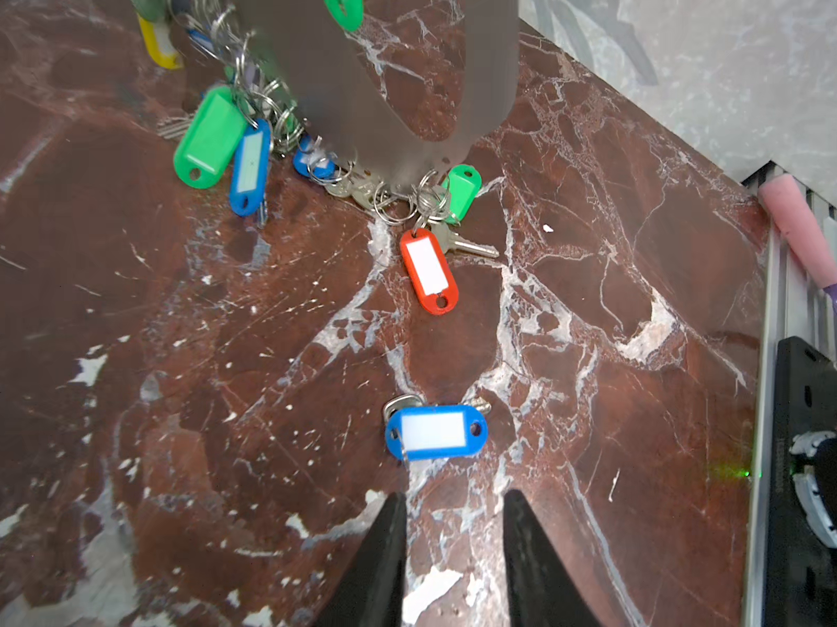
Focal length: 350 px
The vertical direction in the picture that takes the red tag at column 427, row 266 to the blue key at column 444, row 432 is down.
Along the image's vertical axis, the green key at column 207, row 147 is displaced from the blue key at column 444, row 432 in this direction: up.
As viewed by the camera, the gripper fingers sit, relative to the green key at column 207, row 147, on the right.
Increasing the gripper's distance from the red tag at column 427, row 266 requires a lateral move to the right.
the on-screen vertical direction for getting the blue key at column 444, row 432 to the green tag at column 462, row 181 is up
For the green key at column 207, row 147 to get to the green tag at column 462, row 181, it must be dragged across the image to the right.
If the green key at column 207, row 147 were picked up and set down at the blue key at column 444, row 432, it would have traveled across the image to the right.
